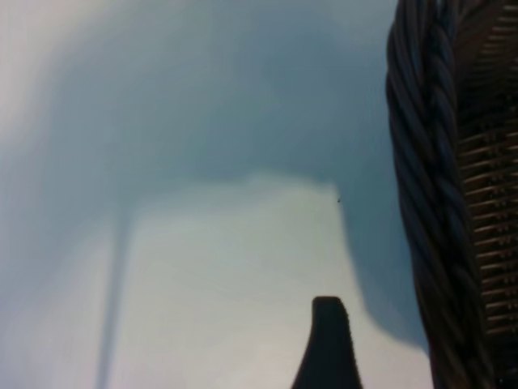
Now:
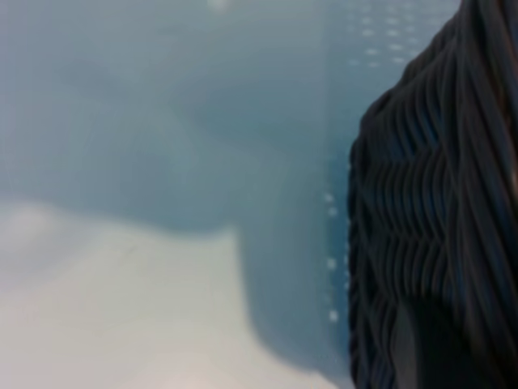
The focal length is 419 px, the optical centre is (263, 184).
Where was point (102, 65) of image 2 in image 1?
[267, 65]
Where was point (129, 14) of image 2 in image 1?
[295, 24]
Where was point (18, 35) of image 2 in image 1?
[205, 36]
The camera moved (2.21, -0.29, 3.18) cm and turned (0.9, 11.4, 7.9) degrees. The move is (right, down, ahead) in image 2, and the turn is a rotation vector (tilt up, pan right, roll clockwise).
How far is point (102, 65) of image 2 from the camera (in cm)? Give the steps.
Match in image 1: (267, 65)
Lens distortion: small
Without the rotation = (267, 65) rotated by (-0.9, -11.4, -7.9) degrees = (167, 76)
Shift in x = 167 - 102 = 65 px
Pixels from centre = 167 - 263 = -96 px
Depth = (focal length * move right - pixels from centre * move ahead) / shift = (419 * 2.21 - (-96) * 3.18) / 65 = (925.99 - (-305.28)) / 65 = 1231.27 / 65 = 18.9 cm
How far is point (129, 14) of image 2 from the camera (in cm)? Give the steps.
Match in image 1: (295, 24)
Lens distortion: small
Without the rotation = (295, 24) rotated by (-0.9, -11.4, -7.9) degrees = (190, 33)
Shift in x = 190 - 129 = 61 px
Pixels from centre = 190 - 263 = -73 px
Depth = (focal length * move right - pixels from centre * move ahead) / shift = (419 * 2.21 - (-73) * 3.18) / 61 = (925.99 - (-232.14)) / 61 = 1158.13 / 61 = 19.0 cm
